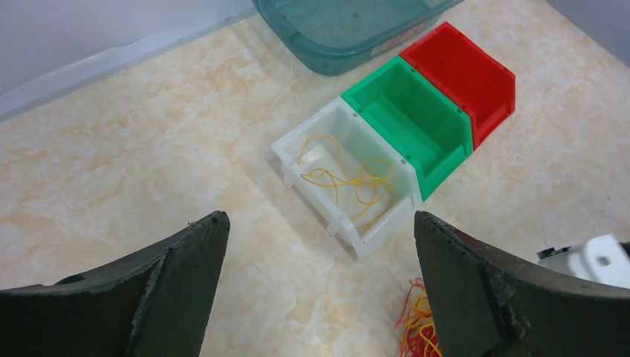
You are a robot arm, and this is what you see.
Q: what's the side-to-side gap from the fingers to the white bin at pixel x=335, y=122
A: Right by 2.1 cm.
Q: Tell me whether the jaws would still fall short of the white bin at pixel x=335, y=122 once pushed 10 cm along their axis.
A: Yes.
